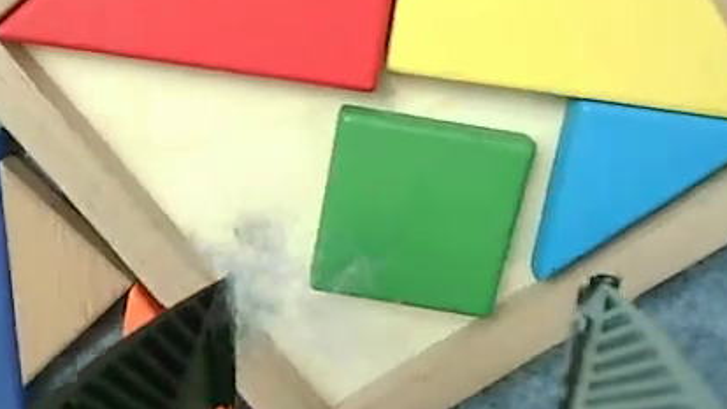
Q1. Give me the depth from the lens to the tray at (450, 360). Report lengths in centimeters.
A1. 15.9

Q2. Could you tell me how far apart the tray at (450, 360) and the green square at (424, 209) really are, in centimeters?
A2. 3.3

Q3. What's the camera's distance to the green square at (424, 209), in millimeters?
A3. 147

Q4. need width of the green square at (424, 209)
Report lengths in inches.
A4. 1.4

